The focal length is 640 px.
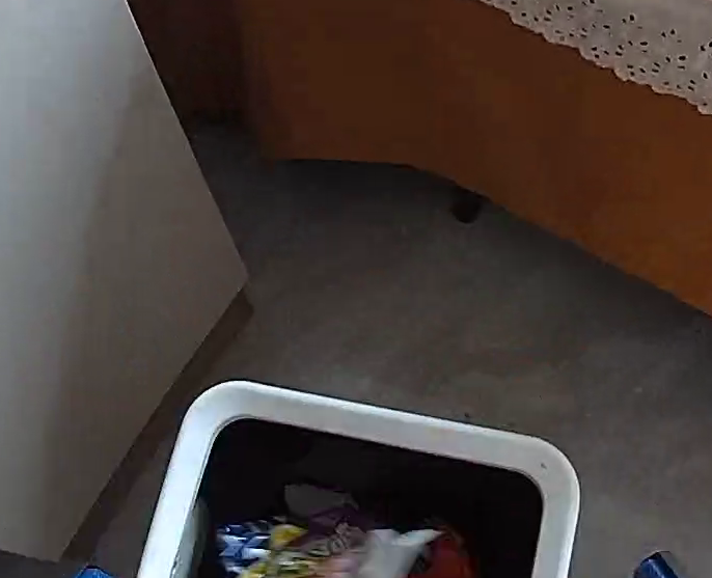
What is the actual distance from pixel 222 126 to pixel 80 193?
1.642 feet

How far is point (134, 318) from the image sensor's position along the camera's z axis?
1.548 feet

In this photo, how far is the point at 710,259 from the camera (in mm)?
453

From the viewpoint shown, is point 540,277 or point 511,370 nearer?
point 511,370

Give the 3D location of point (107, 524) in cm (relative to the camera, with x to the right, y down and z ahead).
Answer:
(-25.4, 23.0, 58.0)

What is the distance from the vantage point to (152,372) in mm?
523

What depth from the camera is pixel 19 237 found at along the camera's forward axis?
1.107 feet

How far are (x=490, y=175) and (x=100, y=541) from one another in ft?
1.684

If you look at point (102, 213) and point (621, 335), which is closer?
point (102, 213)

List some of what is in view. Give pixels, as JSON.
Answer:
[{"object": "white square bin", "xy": [376, 407]}]

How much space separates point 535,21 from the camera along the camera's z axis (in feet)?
1.204

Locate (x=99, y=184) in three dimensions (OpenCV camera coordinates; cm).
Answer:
(-16.2, -7.1, 38.1)

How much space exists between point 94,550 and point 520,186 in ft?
1.752

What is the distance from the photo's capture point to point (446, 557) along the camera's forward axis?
0.434 meters

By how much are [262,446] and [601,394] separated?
39.2 centimetres

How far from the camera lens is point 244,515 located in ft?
1.306

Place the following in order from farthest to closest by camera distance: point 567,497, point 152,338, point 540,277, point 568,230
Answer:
point 540,277 → point 568,230 → point 152,338 → point 567,497

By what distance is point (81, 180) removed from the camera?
365 mm
